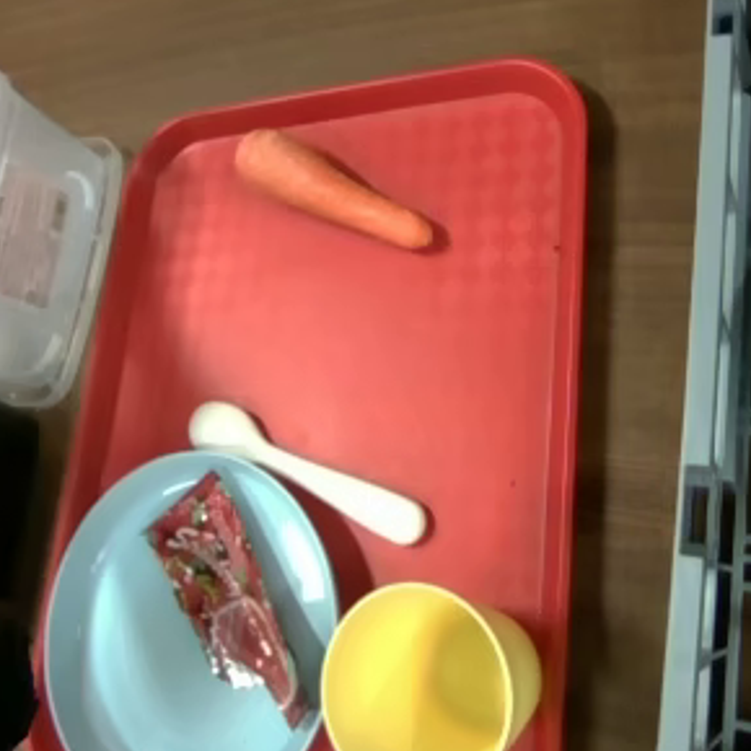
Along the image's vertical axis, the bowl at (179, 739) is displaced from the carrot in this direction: down.
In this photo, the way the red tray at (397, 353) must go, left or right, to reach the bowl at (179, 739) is left.
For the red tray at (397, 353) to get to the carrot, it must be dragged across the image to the left.
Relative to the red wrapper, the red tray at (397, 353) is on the right in the image.
